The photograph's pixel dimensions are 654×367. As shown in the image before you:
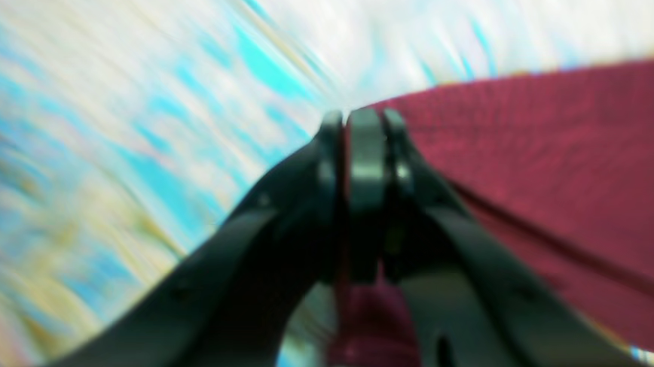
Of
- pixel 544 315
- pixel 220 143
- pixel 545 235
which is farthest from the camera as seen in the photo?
pixel 220 143

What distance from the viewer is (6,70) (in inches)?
9.99

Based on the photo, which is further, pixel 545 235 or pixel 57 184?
pixel 57 184

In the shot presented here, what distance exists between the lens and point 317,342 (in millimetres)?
181

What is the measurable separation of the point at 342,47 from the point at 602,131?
0.390ft

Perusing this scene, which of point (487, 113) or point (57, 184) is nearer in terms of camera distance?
point (487, 113)

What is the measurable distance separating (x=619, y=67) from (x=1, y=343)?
0.32 metres

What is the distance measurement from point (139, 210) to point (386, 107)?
13.3 cm

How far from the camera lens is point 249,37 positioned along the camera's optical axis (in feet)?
0.69

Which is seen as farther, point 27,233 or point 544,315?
point 27,233

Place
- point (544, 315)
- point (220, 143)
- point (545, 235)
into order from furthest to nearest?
point (220, 143)
point (545, 235)
point (544, 315)

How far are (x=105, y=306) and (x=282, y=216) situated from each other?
6.67 inches

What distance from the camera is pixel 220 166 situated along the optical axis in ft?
0.67

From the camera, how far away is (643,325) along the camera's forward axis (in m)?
0.14

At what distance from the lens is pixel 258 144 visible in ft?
0.65

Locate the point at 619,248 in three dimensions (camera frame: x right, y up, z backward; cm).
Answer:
(11.2, -2.5, -14.8)

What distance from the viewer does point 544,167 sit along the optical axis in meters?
0.16

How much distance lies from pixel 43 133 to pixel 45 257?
6.9 centimetres

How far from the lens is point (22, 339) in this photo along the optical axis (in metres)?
0.22

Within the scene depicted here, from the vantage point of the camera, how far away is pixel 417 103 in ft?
0.58

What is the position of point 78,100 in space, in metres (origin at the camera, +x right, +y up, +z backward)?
(-0.137, 0.047, -0.236)

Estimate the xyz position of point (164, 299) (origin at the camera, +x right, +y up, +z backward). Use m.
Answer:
(-0.024, -0.017, -0.064)

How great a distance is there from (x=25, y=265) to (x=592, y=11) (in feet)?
0.99
